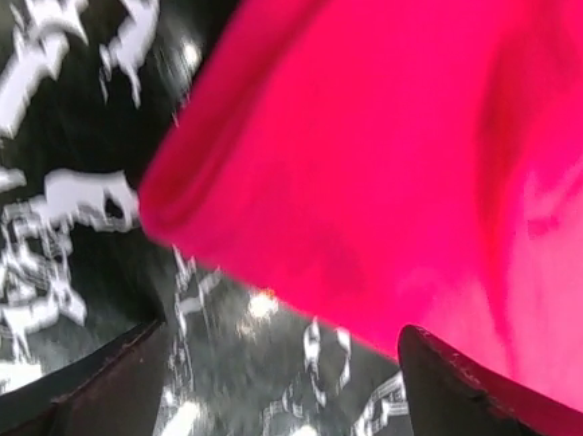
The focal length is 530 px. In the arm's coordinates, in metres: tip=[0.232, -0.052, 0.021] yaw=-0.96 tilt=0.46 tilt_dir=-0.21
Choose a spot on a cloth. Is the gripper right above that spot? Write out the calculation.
Cloth: at (453, 141)
Spot straight below the gripper: (266, 310)
Gap right in the image ≈ 0.055 m
Gap up in the image ≈ 0.049 m
Image right, in the arm's axes = (cos(yaw), sin(yaw)) = (cos(-0.96), sin(-0.96)) = (0.574, -0.819)
Image up, in the arm's axes = (-sin(yaw), cos(yaw)) = (0.819, 0.574)
Move = gap right × image right + gap up × image up = 0.055 × (0.574, -0.819) + 0.049 × (0.819, 0.574) = (0.072, -0.017) m
Target = tip + move = (0.232, -0.052) + (0.072, -0.017) = (0.304, -0.069) m
Length of the move = √(0.072² + (-0.017)²) = 0.074 m
Lined up (within 0.02 m)? 0.074 ≥ 0.02, so no
